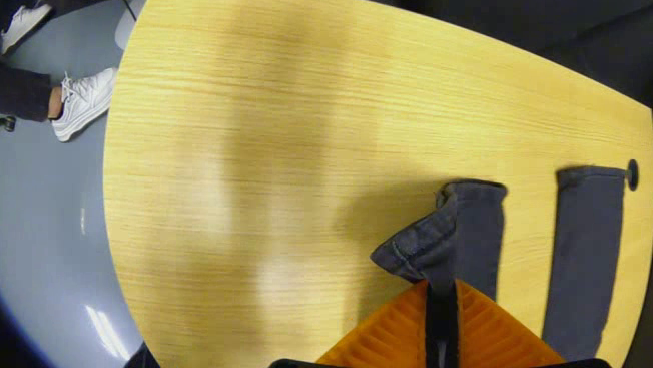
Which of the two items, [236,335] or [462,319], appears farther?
[236,335]

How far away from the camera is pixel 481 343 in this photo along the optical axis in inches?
3.44

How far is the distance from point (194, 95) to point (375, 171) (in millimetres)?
139

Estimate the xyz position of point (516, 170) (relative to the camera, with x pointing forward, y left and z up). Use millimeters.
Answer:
(264, -178, 12)

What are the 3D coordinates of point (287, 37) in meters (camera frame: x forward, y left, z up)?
(0.203, 0.034, 0.111)

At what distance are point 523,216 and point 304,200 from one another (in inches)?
8.43

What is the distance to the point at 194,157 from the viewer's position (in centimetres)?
19.4

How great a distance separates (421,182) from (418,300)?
13.0 centimetres

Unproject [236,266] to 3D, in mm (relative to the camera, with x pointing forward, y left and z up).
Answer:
(204, 63, -60)

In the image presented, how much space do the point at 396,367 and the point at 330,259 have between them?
0.139 m

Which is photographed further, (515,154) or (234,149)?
(515,154)

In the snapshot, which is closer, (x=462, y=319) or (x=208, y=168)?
(x=462, y=319)

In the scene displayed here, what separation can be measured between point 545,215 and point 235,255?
30.0cm

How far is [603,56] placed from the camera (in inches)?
18.55

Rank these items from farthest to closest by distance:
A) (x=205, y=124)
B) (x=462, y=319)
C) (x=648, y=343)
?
(x=648, y=343) > (x=205, y=124) > (x=462, y=319)

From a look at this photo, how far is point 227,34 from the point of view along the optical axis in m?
0.192

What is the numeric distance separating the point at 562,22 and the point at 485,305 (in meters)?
0.725

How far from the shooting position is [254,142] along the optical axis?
204mm

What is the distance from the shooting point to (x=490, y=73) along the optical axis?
24.9 centimetres

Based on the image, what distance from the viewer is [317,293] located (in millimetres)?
219

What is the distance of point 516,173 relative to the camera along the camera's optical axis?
26.4 centimetres

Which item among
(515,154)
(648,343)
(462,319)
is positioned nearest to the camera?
(462,319)

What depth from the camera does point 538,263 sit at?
282 millimetres
